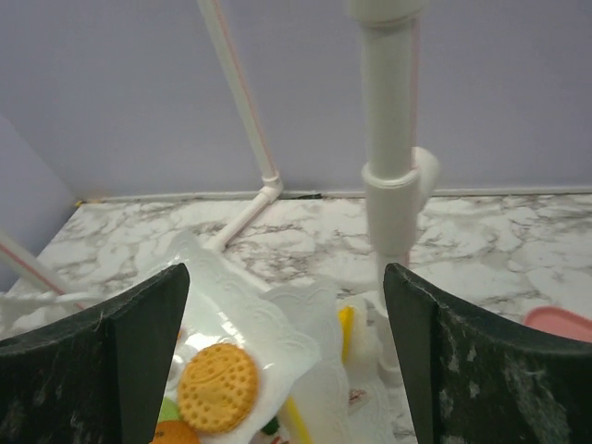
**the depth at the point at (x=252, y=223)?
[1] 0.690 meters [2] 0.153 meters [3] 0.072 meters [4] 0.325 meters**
1

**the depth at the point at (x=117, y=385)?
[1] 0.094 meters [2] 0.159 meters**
1

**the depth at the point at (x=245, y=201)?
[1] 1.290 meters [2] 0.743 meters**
2

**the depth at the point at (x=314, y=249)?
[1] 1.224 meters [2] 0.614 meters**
2

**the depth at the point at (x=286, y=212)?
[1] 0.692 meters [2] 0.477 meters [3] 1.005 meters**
1

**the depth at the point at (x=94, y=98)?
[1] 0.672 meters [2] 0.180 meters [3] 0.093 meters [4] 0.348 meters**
1

